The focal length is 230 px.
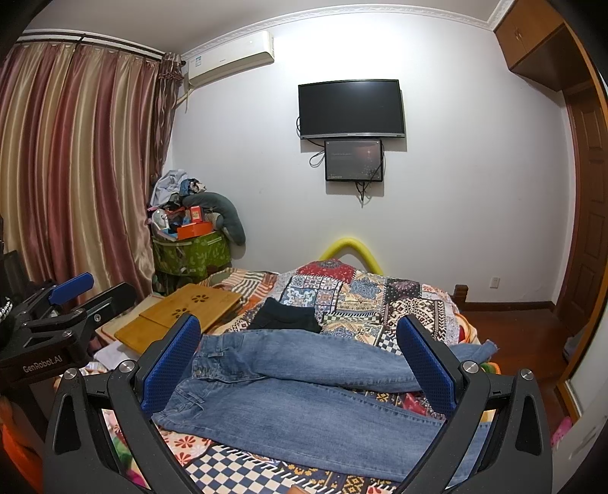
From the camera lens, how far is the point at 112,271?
4.425ft

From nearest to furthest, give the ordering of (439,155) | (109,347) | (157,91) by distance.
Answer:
(109,347), (439,155), (157,91)

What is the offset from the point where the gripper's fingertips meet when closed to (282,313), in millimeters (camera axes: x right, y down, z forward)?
(-51, 171, 651)

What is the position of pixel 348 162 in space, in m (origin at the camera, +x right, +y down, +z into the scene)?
(0.344, -0.608, 1.480)

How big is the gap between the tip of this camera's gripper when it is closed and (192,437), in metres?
0.353

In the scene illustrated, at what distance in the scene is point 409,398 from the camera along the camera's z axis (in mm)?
388

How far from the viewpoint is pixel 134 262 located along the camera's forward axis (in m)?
1.501

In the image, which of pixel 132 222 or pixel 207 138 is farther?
pixel 207 138

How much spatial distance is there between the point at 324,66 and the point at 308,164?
828 mm

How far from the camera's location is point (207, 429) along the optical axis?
28.0 centimetres

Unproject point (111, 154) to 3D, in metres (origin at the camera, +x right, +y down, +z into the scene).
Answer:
(-1.426, -0.758, 1.268)

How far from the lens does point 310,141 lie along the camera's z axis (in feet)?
5.226

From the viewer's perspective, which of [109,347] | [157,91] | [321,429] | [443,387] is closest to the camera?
[443,387]

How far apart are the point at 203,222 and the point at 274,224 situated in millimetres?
563

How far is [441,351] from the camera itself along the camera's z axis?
8.0 cm

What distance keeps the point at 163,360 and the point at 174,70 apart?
2650mm

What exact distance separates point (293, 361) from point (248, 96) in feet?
6.454

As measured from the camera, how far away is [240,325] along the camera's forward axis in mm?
774

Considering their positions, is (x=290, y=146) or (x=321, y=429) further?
(x=290, y=146)

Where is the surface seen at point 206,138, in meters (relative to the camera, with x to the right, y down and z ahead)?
(-0.820, -1.028, 1.838)

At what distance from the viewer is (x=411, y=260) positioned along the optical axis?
1597mm

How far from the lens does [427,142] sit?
1.323m

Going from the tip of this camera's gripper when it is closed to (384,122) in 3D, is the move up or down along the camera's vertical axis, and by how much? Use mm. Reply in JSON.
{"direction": "up", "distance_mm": 907}

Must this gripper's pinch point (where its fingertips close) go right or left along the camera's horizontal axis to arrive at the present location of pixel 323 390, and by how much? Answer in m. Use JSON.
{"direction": "right", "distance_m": 0.052}

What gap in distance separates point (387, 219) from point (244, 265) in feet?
4.147

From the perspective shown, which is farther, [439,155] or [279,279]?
[439,155]

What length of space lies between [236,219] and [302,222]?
0.534 metres
